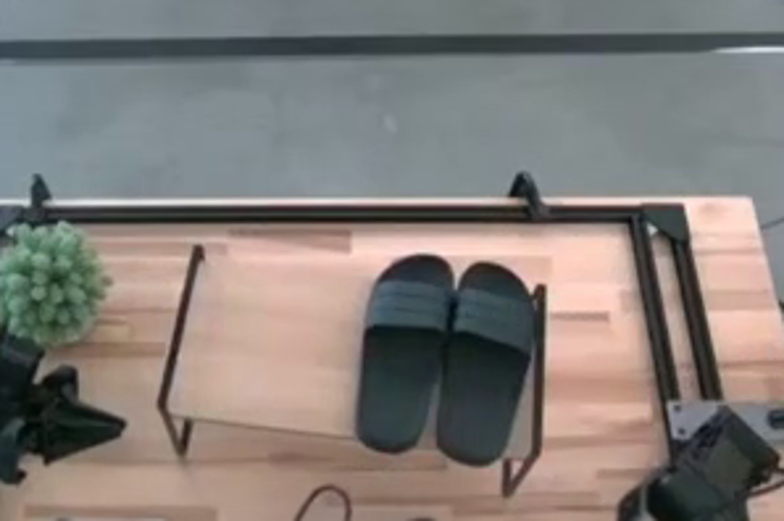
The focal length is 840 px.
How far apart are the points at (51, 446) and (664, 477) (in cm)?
57.4
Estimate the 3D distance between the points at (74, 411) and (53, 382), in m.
0.063
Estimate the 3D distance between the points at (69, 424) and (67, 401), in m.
0.042
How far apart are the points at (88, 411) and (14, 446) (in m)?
0.111
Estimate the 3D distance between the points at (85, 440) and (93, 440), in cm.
0.8
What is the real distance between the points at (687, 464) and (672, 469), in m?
0.013
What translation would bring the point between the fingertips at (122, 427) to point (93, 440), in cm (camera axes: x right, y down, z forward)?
-2.6, 1.2, -1.5
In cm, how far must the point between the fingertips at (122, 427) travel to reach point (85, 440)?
3.9
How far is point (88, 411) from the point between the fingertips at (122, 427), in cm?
4.1
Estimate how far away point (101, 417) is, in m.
0.871
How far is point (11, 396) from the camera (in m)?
0.832
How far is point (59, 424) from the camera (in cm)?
83.6
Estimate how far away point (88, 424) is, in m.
0.844
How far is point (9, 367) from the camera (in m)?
0.824
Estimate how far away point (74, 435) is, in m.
0.846
